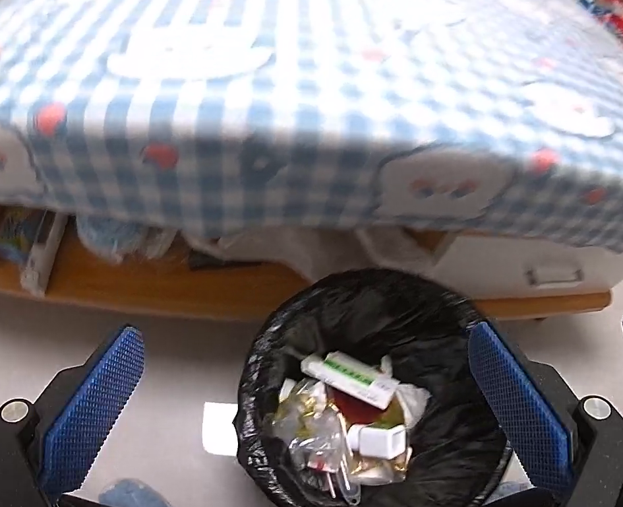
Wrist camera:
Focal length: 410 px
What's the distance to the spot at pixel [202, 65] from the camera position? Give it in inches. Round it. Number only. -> 10
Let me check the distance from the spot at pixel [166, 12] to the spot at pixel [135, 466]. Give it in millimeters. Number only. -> 574
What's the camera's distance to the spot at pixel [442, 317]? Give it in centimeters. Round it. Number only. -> 43
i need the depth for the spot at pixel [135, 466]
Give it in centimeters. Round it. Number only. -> 49
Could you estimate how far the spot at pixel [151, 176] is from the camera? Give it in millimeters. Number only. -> 251
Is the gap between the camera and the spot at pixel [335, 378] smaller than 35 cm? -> no
